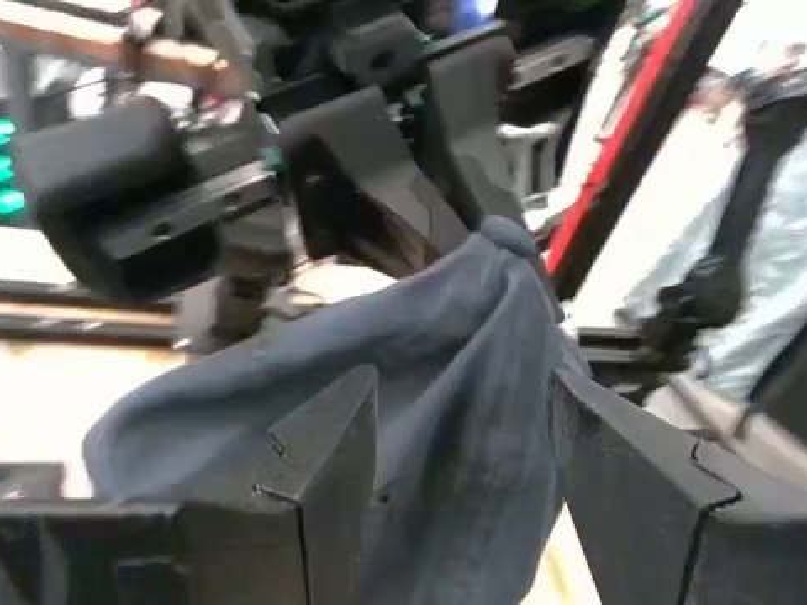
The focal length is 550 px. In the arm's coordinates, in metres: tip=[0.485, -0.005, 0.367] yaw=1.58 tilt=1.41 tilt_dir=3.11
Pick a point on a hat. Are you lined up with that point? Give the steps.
Hat: pixel (431, 370)
Spot straight below the gripper: (399, 573)
Gap right in the image ≈ -0.005 m (measured parallel to the ground, though from here the point appears right of the landing spot)
Gap up in the image ≈ 0.019 m
Image right, in the arm's axes = (cos(yaw), sin(yaw)) = (cos(1.58), sin(1.58)) = (-0.009, 1.000)
Image up, in the arm's axes = (-sin(yaw), cos(yaw)) = (-1.000, -0.009)
Move = gap right * image right + gap up * image up = -0.005 * (-0.009, 1.000) + 0.019 * (-1.000, -0.009) = (-0.019, -0.005) m
Goal = tip + move = (0.485, -0.005) + (-0.019, -0.005) = (0.466, -0.010) m
Distance to move = sqrt((-0.019)^2 + (-0.005)^2) = 0.01965 m
Lined up (within 0.02 m)? 0.01965 < 0.02, so yes
